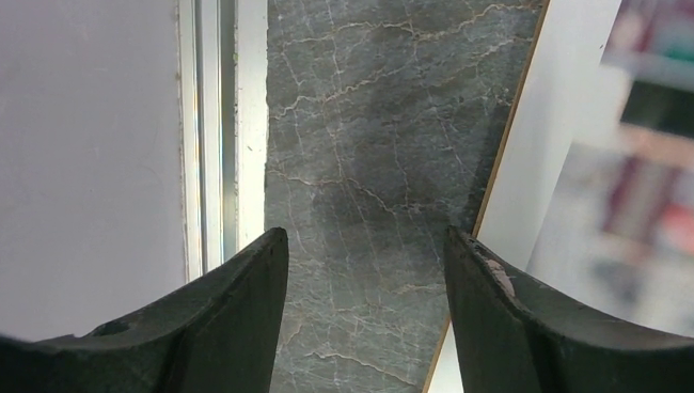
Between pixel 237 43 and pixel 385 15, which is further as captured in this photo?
pixel 237 43

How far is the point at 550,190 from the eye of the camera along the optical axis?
0.432 ft

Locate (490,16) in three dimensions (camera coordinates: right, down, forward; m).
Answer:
(0.041, -0.051, 0.127)

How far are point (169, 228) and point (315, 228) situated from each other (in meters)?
0.122

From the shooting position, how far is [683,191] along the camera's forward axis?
0.118m

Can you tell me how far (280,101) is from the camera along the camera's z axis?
163 mm

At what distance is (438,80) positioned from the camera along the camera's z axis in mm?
138

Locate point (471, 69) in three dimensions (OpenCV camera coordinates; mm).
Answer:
(37, -37, 133)

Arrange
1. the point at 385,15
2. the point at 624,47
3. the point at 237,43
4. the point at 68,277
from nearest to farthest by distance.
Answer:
1. the point at 624,47
2. the point at 385,15
3. the point at 237,43
4. the point at 68,277

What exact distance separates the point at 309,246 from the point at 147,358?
11.7 cm

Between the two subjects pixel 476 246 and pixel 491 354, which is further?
pixel 476 246

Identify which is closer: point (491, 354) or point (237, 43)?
point (491, 354)

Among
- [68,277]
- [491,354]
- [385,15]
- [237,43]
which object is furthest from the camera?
[68,277]

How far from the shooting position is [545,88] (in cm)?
12.5

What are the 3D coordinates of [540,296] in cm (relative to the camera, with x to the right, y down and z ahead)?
(3.8, 1.9, 8.8)

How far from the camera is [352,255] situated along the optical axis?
0.168 m

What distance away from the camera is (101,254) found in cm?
22.2

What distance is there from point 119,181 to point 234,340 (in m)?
0.159

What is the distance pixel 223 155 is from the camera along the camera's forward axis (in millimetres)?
211

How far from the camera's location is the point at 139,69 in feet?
0.723

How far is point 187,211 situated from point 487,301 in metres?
0.200

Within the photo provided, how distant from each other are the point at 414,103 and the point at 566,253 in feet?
0.212

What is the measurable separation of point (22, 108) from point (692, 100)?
0.219 meters
